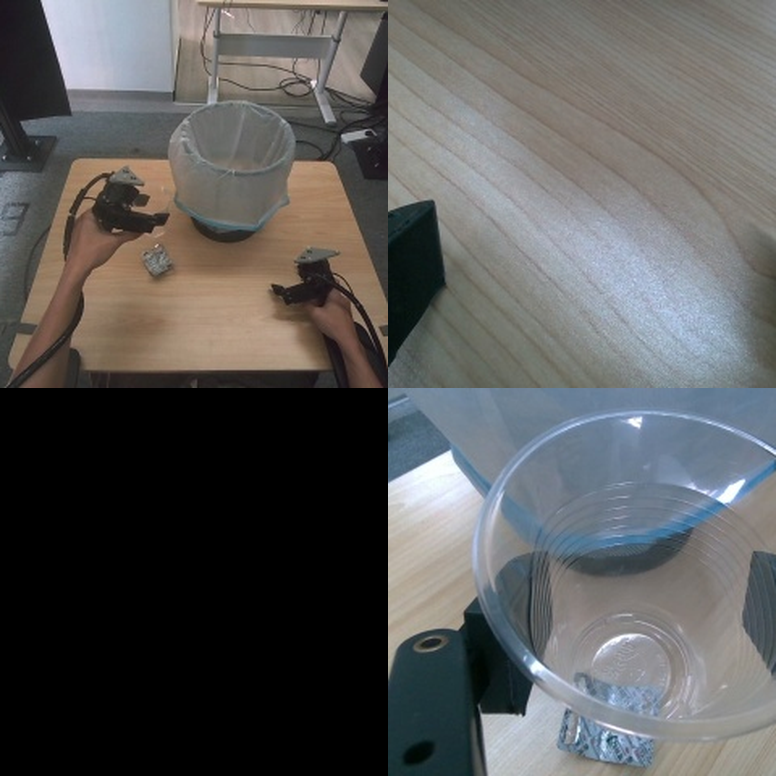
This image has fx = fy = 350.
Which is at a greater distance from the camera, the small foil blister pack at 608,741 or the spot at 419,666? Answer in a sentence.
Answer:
It's the small foil blister pack at 608,741.
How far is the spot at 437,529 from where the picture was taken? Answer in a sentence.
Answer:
That's 39.8 centimetres.
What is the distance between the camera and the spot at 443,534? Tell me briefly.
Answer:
Around 39.4 centimetres.
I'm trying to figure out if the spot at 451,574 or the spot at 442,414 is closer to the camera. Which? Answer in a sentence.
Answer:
The spot at 442,414 is in front.
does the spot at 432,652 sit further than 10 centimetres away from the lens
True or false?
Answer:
false
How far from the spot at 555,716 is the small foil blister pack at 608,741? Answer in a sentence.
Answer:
It comes to 4.8 centimetres.
